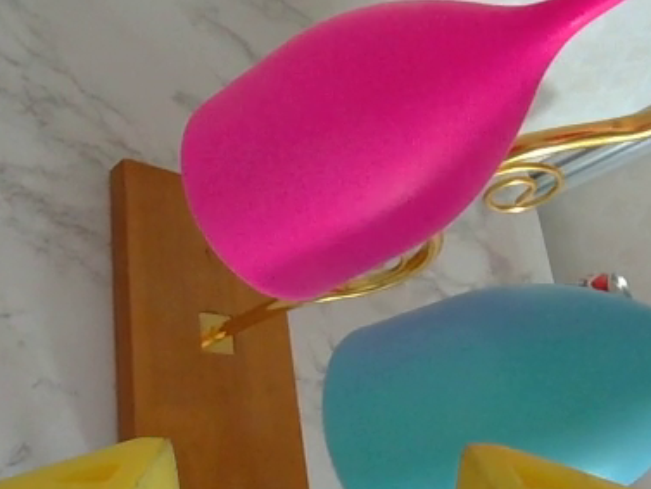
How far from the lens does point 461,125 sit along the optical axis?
18.4 centimetres

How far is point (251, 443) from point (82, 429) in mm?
99

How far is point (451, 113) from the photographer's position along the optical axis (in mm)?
183

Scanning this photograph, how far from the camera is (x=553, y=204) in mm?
945

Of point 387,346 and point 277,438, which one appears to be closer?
point 387,346

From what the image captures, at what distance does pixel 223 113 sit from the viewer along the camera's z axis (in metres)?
0.213

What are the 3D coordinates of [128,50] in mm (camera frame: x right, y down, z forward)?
(-139, -136, 478)

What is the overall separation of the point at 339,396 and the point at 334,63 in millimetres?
107

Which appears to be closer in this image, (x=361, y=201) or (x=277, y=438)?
(x=361, y=201)

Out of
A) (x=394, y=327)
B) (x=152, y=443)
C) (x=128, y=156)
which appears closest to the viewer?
(x=152, y=443)

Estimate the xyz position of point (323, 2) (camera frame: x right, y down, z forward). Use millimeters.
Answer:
(-2, -230, 651)

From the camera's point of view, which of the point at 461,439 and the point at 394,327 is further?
the point at 394,327

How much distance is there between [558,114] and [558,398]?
736 mm

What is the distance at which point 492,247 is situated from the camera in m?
0.764

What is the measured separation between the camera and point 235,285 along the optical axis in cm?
43.8

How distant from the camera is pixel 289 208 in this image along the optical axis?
0.204 meters

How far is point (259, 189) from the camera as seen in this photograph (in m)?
0.205

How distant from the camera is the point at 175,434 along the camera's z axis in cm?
36.5

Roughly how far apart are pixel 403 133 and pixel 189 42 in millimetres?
387

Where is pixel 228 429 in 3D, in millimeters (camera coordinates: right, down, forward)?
(-57, 108, 391)

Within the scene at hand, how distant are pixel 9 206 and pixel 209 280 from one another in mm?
123

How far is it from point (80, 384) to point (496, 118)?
10.72 inches

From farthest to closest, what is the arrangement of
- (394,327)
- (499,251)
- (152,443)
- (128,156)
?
(499,251)
(128,156)
(394,327)
(152,443)
